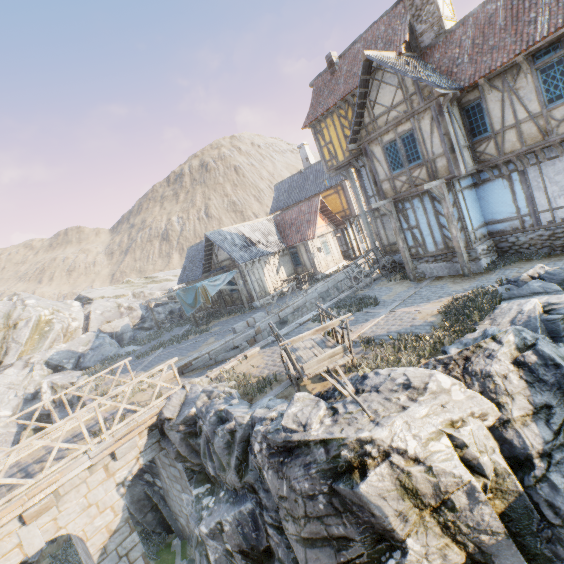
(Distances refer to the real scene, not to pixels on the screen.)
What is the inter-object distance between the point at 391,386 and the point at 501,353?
2392 millimetres

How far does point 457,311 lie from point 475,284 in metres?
3.16

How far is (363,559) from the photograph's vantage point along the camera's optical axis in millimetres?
6010

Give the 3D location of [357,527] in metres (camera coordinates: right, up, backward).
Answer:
(1.37, -4.41, -5.92)

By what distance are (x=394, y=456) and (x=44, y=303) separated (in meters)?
32.4

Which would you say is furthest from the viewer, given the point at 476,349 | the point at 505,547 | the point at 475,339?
the point at 475,339

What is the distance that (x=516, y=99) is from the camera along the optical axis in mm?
10783

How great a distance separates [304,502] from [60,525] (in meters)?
7.15

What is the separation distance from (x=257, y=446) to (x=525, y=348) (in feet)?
19.9

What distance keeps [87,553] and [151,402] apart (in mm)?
4513

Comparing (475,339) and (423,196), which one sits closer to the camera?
(475,339)

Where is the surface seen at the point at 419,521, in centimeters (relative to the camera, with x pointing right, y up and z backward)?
(233, -402, -553)

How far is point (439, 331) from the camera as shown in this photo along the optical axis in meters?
8.76

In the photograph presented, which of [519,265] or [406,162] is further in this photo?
[406,162]

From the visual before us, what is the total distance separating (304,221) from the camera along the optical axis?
25810 mm

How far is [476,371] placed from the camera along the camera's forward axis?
6.47 metres

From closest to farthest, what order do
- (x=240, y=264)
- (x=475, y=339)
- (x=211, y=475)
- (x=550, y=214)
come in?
(x=475, y=339), (x=211, y=475), (x=550, y=214), (x=240, y=264)

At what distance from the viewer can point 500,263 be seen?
41.2 feet

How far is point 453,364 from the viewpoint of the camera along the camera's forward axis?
686 cm

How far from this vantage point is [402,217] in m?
15.0

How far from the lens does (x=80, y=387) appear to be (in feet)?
59.9

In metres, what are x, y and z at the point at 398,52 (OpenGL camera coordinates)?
(5.17, 10.19, -13.70)

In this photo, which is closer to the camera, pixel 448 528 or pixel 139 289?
pixel 448 528
